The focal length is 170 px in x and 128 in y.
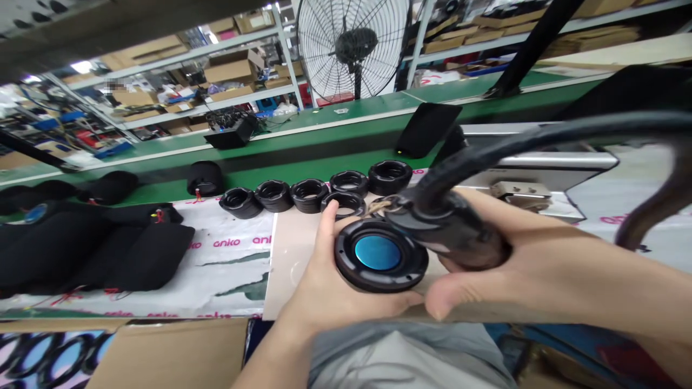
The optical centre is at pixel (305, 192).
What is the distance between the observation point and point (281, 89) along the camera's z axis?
5.051 feet

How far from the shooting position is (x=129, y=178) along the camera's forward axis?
0.59 m

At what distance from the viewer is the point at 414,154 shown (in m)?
0.42

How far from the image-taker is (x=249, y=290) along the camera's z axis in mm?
291

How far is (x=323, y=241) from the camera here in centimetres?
17.0

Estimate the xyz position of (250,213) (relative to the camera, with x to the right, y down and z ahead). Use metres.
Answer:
(-0.127, 0.066, 0.392)

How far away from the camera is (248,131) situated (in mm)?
716

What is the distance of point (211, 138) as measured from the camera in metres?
0.69

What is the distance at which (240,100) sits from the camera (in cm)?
167.2

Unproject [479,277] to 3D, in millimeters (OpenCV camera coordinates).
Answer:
(109, 71, 105)

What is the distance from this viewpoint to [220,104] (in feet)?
5.61
